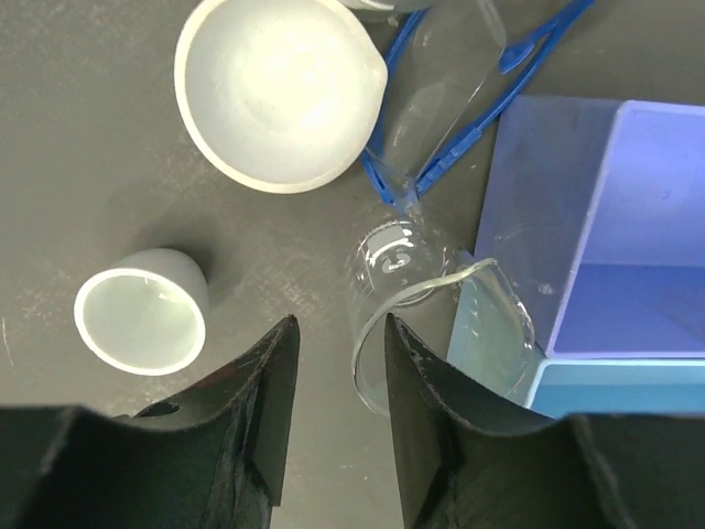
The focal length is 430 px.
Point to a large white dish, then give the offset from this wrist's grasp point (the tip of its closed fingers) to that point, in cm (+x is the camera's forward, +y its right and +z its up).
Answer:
[275, 88], offset (-0.3, -2.2, 8.1)

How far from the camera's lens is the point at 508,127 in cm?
16.3

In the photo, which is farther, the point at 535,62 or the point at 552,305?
the point at 535,62

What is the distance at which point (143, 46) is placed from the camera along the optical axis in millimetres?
148

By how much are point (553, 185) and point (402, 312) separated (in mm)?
98

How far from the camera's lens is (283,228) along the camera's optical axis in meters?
0.183

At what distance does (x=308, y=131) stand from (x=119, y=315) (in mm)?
100

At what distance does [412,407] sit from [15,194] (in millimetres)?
173

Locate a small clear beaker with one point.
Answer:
(424, 289)

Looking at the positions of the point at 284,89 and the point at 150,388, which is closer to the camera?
the point at 284,89

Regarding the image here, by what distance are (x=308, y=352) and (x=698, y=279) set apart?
18.6cm

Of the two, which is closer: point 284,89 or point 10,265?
point 284,89

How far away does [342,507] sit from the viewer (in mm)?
271

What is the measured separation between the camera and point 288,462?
248 mm

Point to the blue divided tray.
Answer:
[628,209]

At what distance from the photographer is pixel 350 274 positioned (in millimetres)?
196

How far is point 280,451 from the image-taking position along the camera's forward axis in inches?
4.29

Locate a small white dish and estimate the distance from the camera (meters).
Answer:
(143, 314), 0.172 meters

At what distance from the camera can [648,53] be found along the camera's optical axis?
6.48 inches

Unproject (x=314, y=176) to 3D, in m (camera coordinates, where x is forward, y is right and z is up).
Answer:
(0.152, -0.013, 0.032)

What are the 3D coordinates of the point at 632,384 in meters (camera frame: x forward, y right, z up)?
(0.239, 0.157, -0.065)
